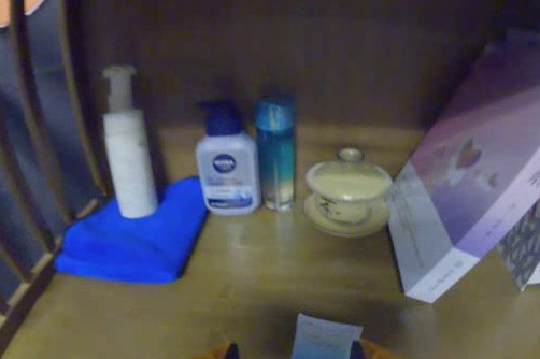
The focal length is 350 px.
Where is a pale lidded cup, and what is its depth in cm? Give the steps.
Location: (346, 190)
Endpoints: (309, 190), (386, 196)
Size in pixels = √((386 - 309)² + (196 - 190)²) = 77 px
Physical size ≈ 7.1 cm
Depth = focal length × physical size / size in pixels = 350 × 7.1 / 77 = 32.3 cm
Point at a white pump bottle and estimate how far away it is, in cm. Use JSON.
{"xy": [127, 142], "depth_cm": 30.8}
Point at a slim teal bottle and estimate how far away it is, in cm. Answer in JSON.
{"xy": [274, 151], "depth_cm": 33.6}
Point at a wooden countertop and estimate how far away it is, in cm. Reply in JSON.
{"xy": [253, 292], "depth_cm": 27.6}
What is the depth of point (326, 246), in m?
0.329
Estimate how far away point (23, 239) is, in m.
0.242
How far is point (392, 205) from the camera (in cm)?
35.7
